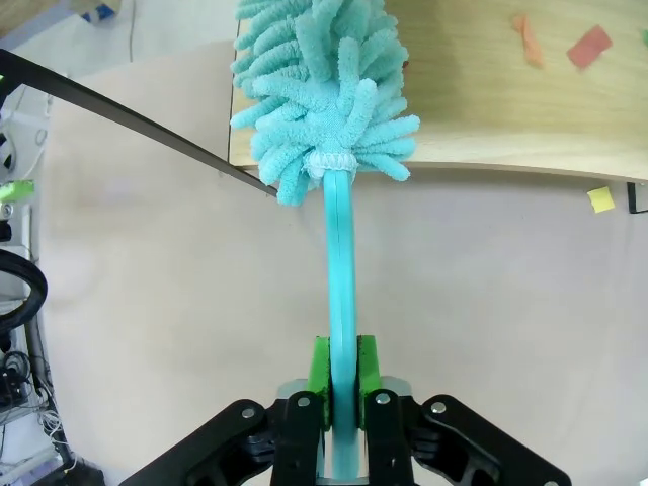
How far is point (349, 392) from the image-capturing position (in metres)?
0.120

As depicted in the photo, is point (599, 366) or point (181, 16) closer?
point (599, 366)

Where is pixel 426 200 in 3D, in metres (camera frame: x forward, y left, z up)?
(0.354, -0.105, 0.050)

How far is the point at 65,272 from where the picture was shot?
0.421 m

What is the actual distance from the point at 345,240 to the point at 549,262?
31.8cm

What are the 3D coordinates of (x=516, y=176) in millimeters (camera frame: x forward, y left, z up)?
(338, -203, 77)

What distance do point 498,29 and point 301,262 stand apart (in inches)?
10.97

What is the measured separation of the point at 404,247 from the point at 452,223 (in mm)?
55

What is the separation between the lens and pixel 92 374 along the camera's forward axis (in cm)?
41.9

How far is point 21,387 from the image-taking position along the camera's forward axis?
1.324m

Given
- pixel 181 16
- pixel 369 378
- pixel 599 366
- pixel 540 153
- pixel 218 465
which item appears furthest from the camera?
pixel 181 16

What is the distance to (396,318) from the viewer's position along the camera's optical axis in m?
0.361

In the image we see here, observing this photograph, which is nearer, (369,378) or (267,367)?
(369,378)

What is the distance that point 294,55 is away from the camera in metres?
0.118

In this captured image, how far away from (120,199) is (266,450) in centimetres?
40.4

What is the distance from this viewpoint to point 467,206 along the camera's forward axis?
0.348 meters

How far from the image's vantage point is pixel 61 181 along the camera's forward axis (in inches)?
16.51

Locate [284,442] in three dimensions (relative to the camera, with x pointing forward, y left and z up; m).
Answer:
(0.086, 0.010, -0.050)

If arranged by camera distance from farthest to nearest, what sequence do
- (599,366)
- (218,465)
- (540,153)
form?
(599,366) > (540,153) > (218,465)

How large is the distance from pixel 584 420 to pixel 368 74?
1.500 ft

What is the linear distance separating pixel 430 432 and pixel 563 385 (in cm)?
35.8

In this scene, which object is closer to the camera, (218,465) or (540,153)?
(218,465)

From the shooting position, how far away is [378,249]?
0.362 m
